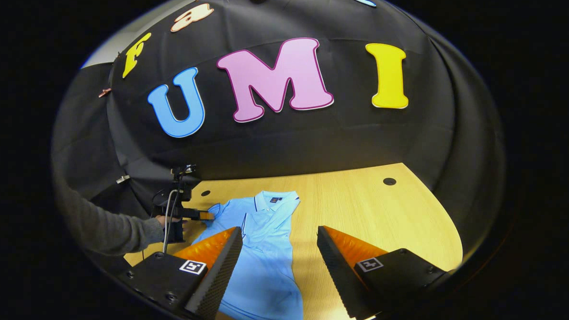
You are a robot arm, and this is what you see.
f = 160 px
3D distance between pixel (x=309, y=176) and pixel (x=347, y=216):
12 inches.
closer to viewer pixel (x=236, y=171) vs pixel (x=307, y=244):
Pixel (x=307, y=244).
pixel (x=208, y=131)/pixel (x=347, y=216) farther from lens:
Pixel (x=208, y=131).
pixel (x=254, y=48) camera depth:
15 inches.
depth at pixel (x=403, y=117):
18 inches.
